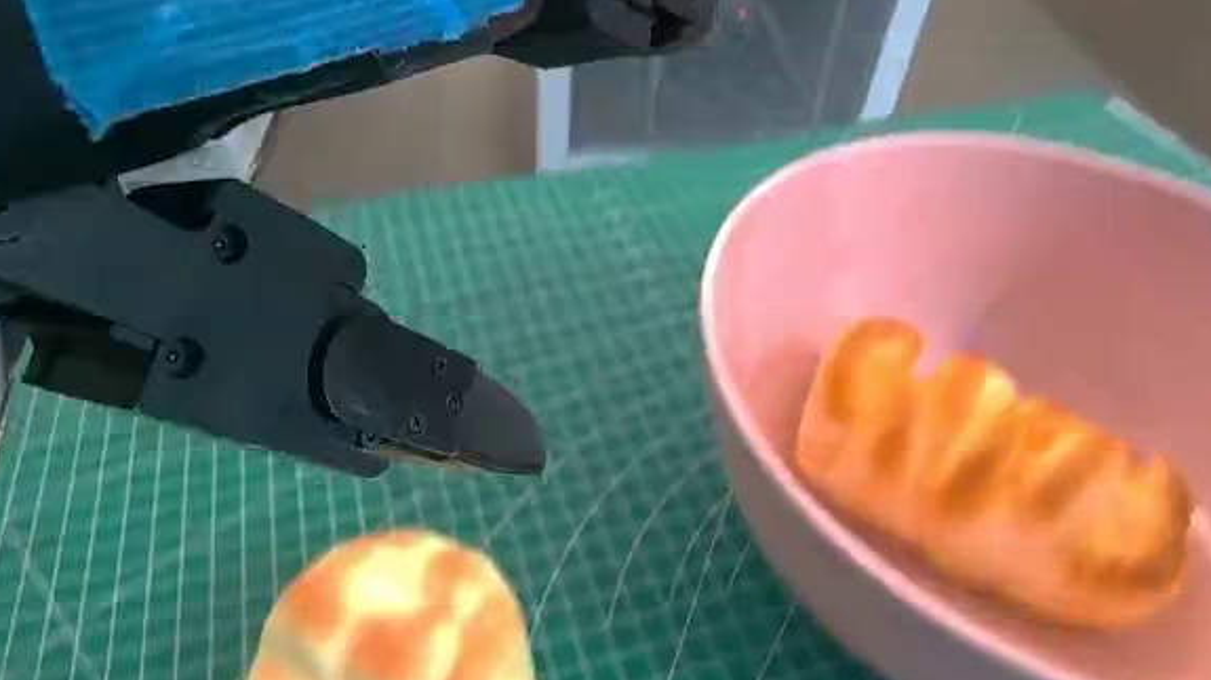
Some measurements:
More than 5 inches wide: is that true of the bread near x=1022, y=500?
Nope.
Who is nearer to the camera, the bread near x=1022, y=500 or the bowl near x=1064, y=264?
The bread.
